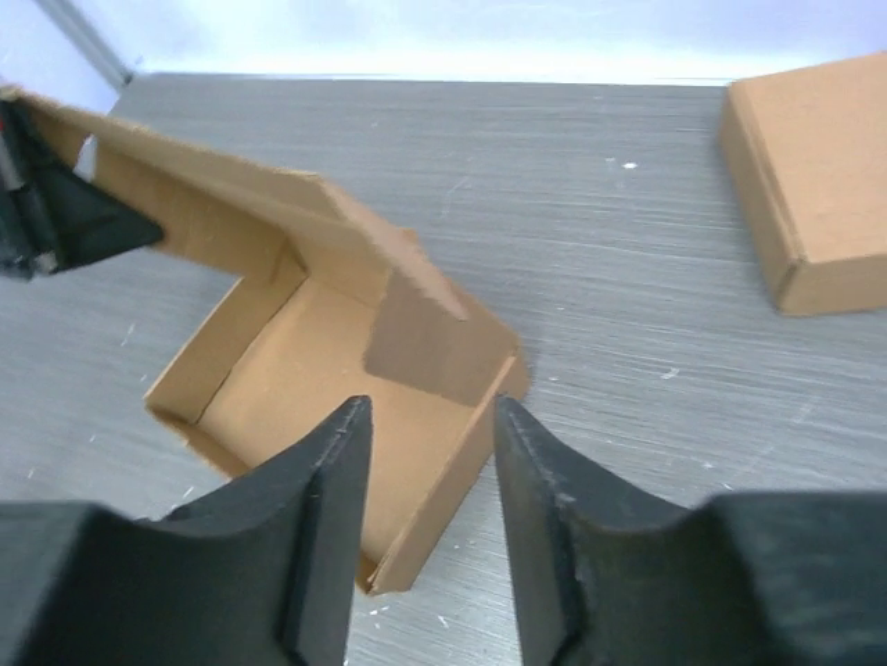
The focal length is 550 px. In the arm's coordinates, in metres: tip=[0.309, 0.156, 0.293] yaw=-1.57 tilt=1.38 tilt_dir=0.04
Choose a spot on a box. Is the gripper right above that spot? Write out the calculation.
Box: pixel (801, 131)
Spot straight below the gripper: (521, 546)
Gap right in the image ~ 0.240 m
Gap up in the image ~ 0.279 m
Image right, in the arm's axes = (cos(yaw), sin(yaw)) = (cos(-1.57), sin(-1.57)) = (0.001, -1.000)
Image up, in the arm's axes = (-sin(yaw), cos(yaw)) = (1.000, 0.001)
Move = gap right * image right + gap up * image up = 0.240 * (0.001, -1.000) + 0.279 * (1.000, 0.001) = (0.279, -0.240) m
New position = tip + move = (0.309, 0.156) + (0.279, -0.240) = (0.588, -0.084) m
Distance to move = sqrt(0.279**2 + (-0.240)**2) = 0.368 m
Lined up (within 0.02 m)? 0.368 >= 0.02, so no
